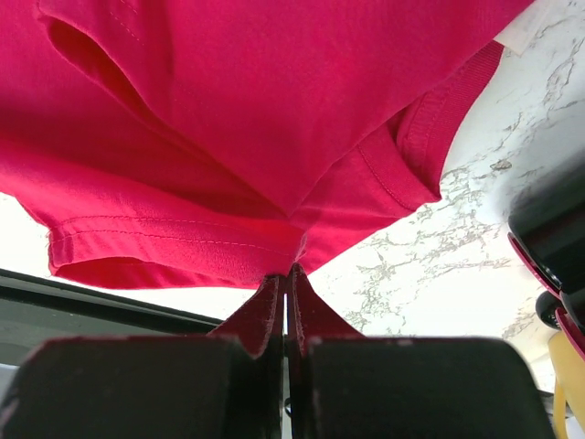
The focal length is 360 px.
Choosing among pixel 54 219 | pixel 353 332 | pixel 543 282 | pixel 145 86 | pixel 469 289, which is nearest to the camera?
pixel 353 332

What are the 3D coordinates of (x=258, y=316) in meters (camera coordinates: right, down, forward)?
(-0.008, 0.024, 0.090)

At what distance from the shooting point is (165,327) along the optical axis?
0.330 meters

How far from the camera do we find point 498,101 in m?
0.189

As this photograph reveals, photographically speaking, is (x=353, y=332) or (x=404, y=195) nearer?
(x=353, y=332)

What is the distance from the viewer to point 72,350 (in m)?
0.033

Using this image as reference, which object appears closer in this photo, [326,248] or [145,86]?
[145,86]

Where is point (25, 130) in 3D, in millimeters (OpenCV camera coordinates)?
(-134, -45, 178)

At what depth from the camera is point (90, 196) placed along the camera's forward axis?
6.46 inches

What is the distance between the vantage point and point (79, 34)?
5.47 inches

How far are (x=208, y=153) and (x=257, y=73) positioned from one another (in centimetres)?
4.8

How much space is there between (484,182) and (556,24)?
9.1 centimetres

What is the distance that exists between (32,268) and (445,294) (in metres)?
0.333

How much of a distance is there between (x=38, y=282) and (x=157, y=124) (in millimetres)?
196

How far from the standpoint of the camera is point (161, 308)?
1.022 ft

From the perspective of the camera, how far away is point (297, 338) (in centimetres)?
7.6

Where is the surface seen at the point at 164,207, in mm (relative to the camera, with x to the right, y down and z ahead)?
(-58, -6, 164)

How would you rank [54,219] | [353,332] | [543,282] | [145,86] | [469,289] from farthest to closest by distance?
[469,289] → [543,282] → [54,219] → [145,86] → [353,332]

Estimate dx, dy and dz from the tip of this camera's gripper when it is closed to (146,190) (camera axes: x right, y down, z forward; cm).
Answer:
(-6.6, -3.5, 1.9)

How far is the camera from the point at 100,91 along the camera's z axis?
177 millimetres

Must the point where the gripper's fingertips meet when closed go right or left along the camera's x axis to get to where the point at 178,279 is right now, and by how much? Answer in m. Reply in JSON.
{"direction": "left", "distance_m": 0.061}

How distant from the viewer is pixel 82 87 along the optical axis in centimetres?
17.6

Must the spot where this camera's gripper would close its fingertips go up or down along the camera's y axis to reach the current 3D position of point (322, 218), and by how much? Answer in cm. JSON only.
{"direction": "up", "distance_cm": 2.2}

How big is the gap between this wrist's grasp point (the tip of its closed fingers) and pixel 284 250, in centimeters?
0.8

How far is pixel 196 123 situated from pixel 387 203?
11.6 centimetres

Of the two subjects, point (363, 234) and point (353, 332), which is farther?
point (363, 234)
